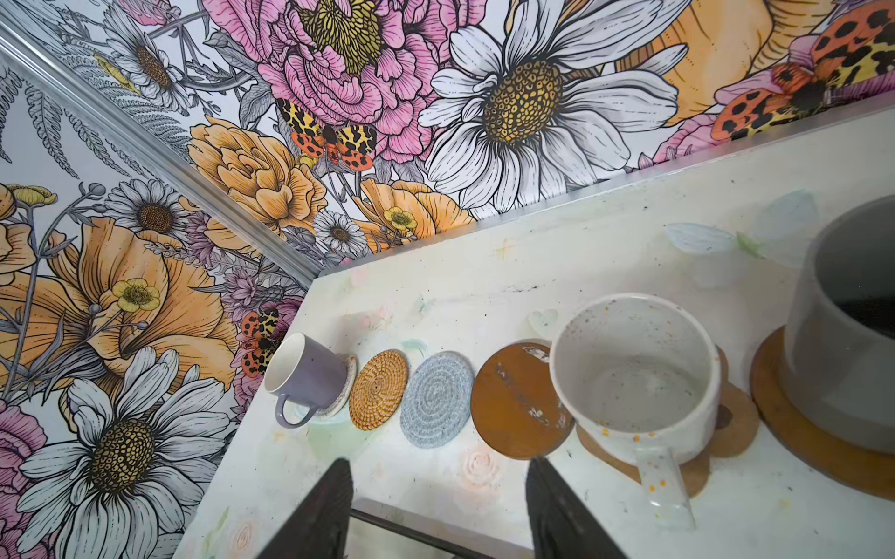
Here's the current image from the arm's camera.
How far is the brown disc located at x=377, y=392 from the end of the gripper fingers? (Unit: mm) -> roughly 364 mm
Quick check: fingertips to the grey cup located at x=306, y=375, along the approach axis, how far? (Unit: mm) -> 283 mm or so.
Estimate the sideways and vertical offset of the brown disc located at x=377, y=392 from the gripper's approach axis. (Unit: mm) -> Move 81 mm left and 224 mm down.
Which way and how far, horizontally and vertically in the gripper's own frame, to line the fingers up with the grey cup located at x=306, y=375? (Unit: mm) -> Move 179 mm left and 201 mm down.
